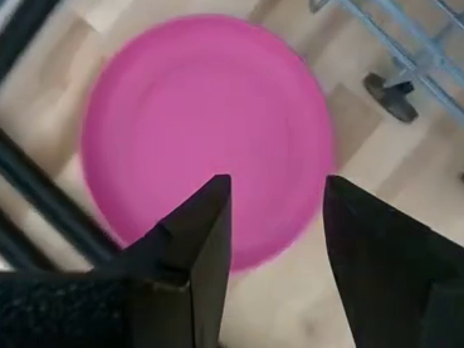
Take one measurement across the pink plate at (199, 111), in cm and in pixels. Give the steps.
Real span: about 20.0 cm
Edge pixels: (84, 107), (332, 170)
Span in the image = sqrt((332 - 84)^2 + (170 - 107)^2) = 256 px
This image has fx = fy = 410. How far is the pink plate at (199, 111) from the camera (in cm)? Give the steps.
Depth = focal length * real span / span in the image = 410 * 20.0 / 256 = 32.0 cm
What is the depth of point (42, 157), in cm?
35.5
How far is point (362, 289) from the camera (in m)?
0.078
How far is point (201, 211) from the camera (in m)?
0.082
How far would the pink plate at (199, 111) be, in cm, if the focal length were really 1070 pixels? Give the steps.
Depth = focal length * real span / span in the image = 1070 * 20.0 / 256 = 83.6 cm
